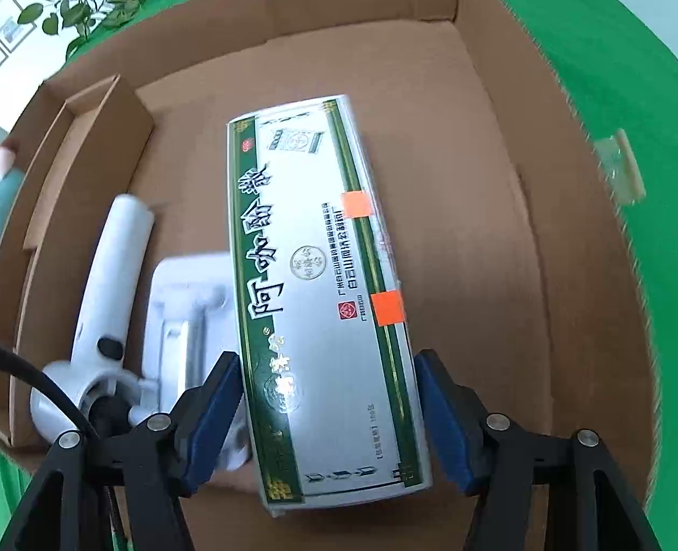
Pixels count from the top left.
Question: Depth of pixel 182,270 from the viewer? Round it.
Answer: Approx. 16 cm

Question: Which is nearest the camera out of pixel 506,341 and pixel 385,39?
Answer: Pixel 506,341

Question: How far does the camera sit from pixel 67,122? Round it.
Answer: Approx. 18 cm

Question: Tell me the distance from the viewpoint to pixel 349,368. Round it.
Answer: Approx. 10 cm

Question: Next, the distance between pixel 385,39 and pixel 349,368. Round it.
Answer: Approx. 23 cm

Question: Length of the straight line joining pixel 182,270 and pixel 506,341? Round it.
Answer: Approx. 16 cm

